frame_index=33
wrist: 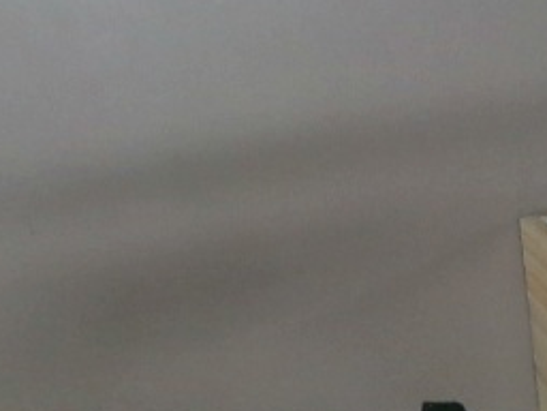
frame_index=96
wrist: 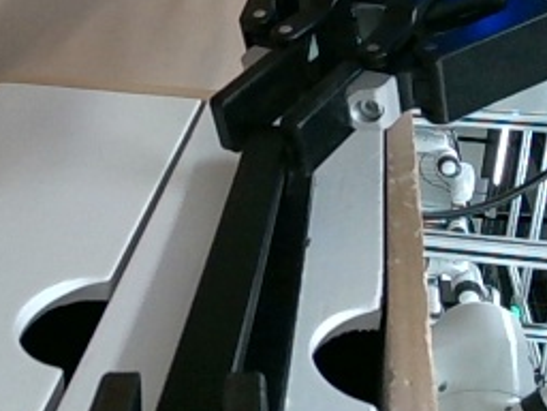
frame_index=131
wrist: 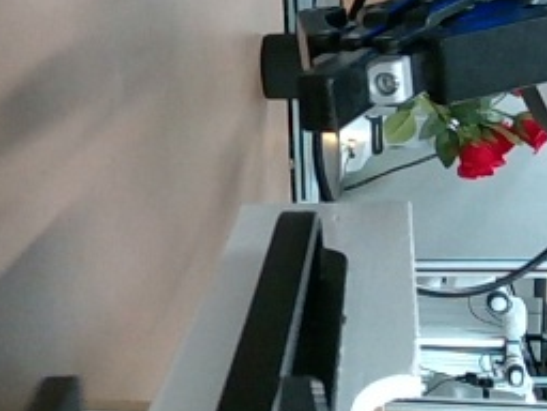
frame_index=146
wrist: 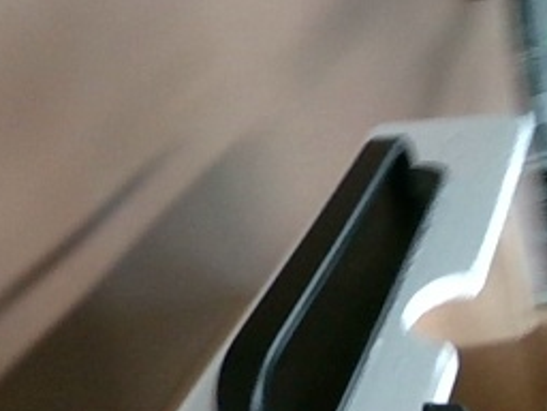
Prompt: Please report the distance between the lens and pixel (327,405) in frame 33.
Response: Around 0.647 m

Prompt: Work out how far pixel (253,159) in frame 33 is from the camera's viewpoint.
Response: Around 0.591 m

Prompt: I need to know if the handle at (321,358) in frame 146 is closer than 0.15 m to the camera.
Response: No

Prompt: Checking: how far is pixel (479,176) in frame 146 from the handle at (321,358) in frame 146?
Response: Around 0.122 m

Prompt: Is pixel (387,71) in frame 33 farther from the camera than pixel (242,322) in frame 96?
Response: Yes

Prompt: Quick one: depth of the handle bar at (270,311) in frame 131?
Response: Around 0.245 m

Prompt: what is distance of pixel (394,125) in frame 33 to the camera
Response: Around 0.597 m

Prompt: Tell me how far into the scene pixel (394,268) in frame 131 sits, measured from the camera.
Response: Around 0.319 m

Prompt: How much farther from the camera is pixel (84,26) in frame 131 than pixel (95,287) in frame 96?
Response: 0.239 m

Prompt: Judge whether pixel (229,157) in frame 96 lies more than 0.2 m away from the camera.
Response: Yes

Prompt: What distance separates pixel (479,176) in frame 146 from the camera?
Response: Around 0.355 m

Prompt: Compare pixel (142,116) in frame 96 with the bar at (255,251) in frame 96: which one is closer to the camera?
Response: The bar at (255,251) in frame 96

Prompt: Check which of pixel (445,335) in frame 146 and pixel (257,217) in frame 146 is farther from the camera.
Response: Pixel (257,217) in frame 146

